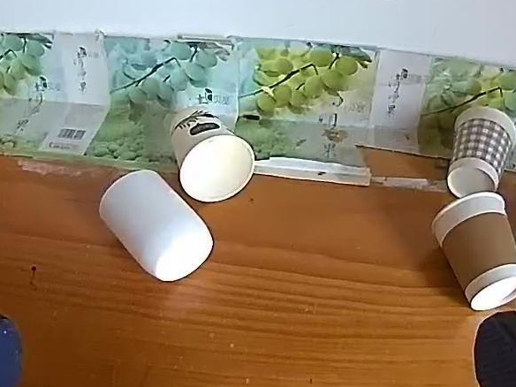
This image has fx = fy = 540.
Question: To bring the white paper cup at pixel x=160, y=231 to the brown paper cup at pixel x=474, y=231, is the motion to the right or to the left in the image?
A. left
B. right
Answer: B

Question: With the gripper fingers opening to 10 centimetres, is the white paper cup at pixel x=160, y=231 too wide to fit between them?
A. No
B. Yes
Answer: A

